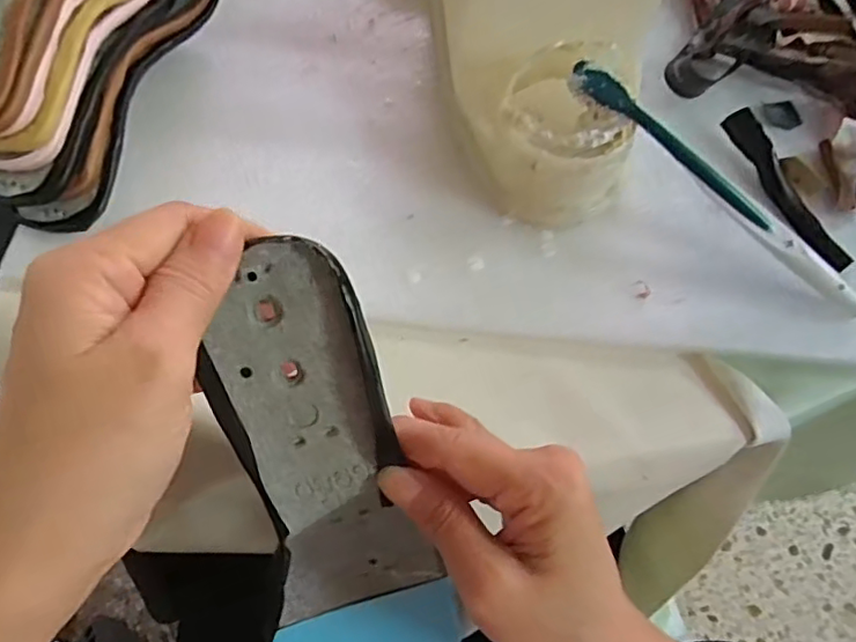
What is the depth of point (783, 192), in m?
0.347
